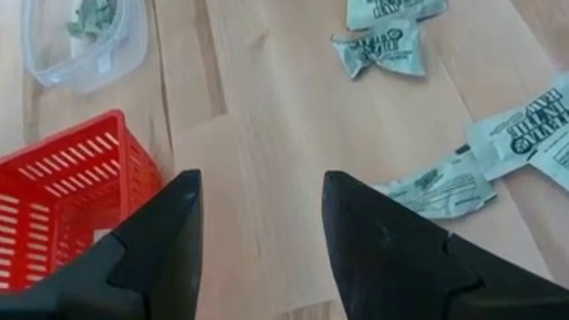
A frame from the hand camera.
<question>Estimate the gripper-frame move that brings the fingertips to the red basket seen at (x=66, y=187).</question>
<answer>Left 0.116 m / down 0.112 m / forward 0.200 m</answer>
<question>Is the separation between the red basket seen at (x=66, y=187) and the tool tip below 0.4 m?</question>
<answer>Yes</answer>
